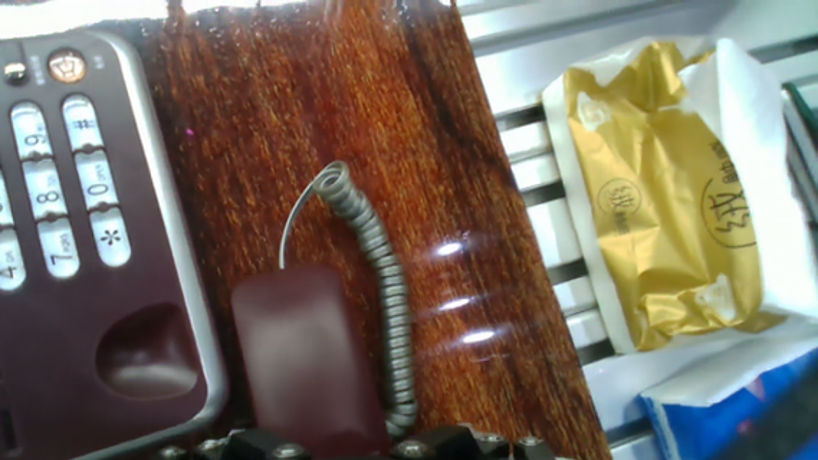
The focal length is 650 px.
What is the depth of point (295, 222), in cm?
29.0
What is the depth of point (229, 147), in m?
0.291
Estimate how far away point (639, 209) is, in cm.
28.3
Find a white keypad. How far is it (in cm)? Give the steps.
Position in the image: (56, 235)
Endpoints: (53, 222), (66, 278)
Size in the image = √((66 - 53)² + (278 - 222)²) = 57 px
Physical size ≈ 2.1 cm
Distance = focal length · physical size / size in the image = 650 · 2.1 / 57 = 23.9 cm
